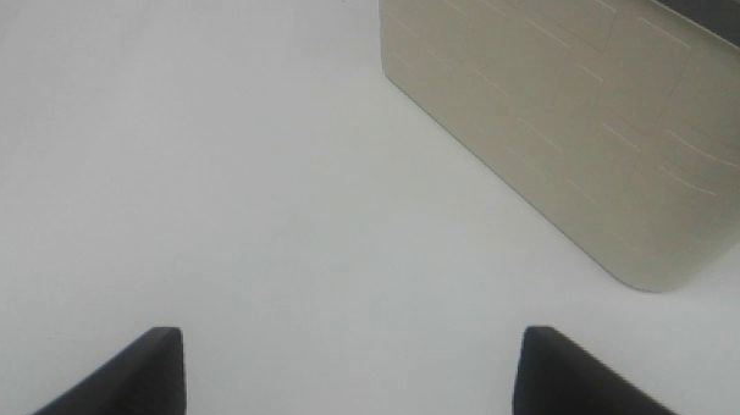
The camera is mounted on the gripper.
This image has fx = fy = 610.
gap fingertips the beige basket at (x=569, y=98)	29.2 centimeters
